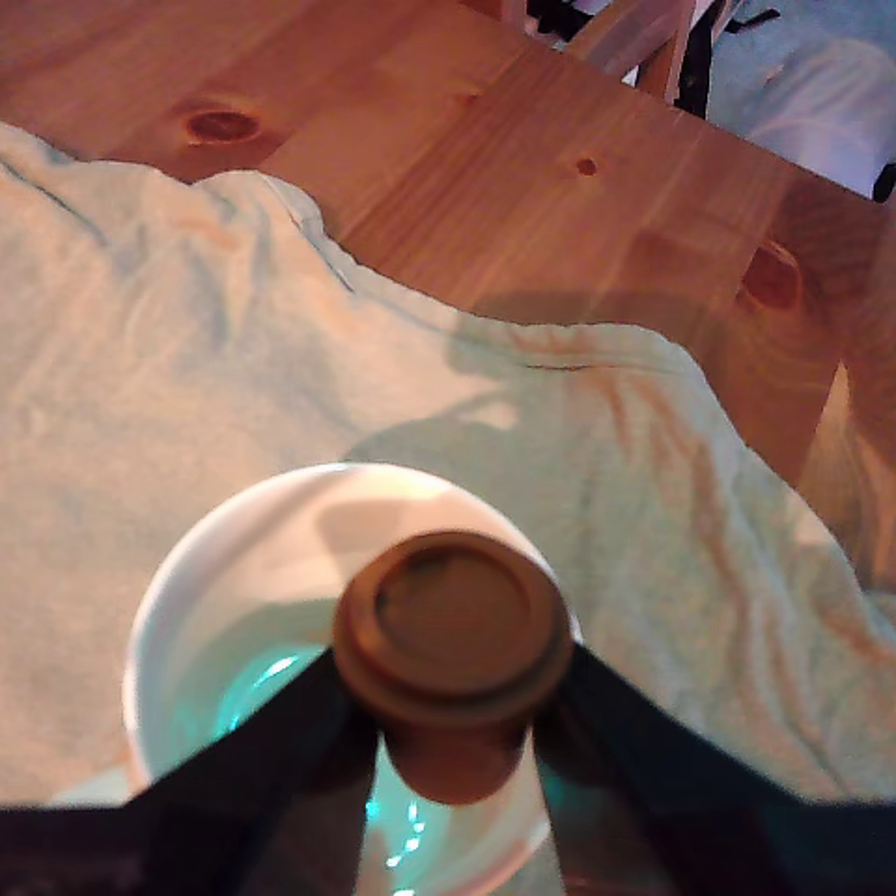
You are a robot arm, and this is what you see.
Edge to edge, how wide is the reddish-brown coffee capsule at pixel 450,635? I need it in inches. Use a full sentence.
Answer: The estimated width of the reddish-brown coffee capsule at pixel 450,635 is 1.0 inches.
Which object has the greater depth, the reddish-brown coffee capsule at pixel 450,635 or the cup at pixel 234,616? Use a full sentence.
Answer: Ranking the reddish-brown coffee capsule at pixel 450,635 and the cup at pixel 234,616 by depth, the farther comes out as the cup.
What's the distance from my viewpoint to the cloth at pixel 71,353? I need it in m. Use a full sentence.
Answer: The range from the camera to the cloth at pixel 71,353 is 0.259 metres.
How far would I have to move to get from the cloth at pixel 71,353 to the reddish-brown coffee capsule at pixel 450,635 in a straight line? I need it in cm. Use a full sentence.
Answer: The vector from the cloth at pixel 71,353 to the reddish-brown coffee capsule at pixel 450,635 has a length of 20.2 centimetres.
